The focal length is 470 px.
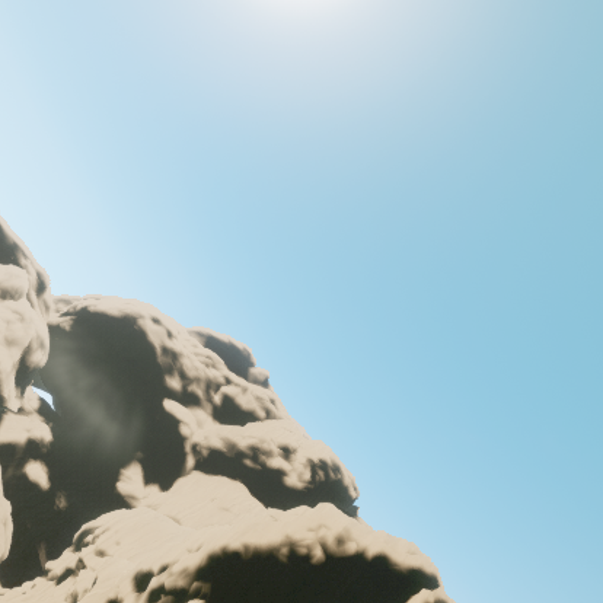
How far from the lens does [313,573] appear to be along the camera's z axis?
31.6 metres

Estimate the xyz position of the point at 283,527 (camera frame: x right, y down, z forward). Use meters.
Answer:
(-1.60, 15.58, 33.63)

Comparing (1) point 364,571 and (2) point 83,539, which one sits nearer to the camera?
(1) point 364,571

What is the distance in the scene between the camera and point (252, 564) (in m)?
31.5

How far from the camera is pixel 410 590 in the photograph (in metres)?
32.7

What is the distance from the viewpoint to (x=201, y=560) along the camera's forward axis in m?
32.3

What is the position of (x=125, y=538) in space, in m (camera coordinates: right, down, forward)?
(-18.46, 24.14, 48.06)

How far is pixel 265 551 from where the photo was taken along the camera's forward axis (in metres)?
32.2

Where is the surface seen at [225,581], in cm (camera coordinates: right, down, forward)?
(-518, 1774, 3070)

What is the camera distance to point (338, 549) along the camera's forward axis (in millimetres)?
32358

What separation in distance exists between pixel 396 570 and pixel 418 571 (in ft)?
5.76

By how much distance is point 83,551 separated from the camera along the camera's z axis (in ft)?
154

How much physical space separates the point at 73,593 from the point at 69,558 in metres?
10.4

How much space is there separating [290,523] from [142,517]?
1059 inches

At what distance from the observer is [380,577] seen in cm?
3204

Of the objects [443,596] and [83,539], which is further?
[83,539]

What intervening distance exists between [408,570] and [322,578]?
19.2 feet

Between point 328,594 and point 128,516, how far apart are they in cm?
3012

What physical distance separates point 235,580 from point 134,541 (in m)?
22.7

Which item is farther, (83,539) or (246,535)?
(83,539)

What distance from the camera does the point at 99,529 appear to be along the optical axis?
166ft
